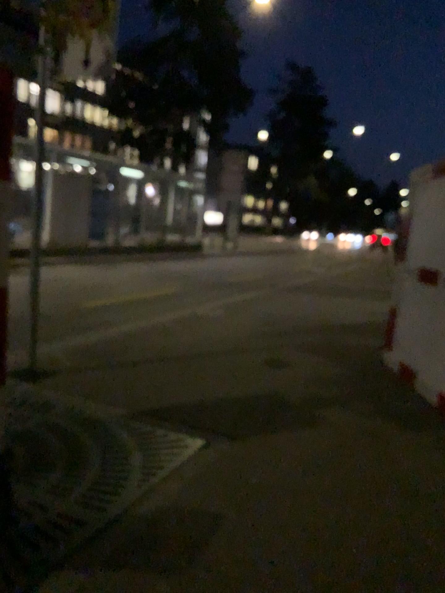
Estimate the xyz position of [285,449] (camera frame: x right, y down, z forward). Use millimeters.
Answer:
(398, 999, 3162)

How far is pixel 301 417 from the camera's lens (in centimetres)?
373

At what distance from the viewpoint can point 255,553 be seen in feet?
6.98

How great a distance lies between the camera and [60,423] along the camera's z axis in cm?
321

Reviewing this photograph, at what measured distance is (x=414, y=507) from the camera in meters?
2.61

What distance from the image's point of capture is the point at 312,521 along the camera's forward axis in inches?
94.5

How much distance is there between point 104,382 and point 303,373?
6.37 ft

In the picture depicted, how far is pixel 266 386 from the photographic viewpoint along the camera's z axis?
4.38 meters

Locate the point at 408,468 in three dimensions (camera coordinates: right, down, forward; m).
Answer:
(1.12, 1.07, 3.04)

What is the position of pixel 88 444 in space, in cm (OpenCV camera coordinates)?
(-80, 92, 301)

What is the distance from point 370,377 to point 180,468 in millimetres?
2698

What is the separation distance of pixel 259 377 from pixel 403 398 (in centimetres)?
126

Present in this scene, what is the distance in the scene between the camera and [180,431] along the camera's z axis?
3.32m

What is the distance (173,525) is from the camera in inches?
89.3

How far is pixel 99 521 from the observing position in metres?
2.28

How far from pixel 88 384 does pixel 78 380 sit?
13 centimetres
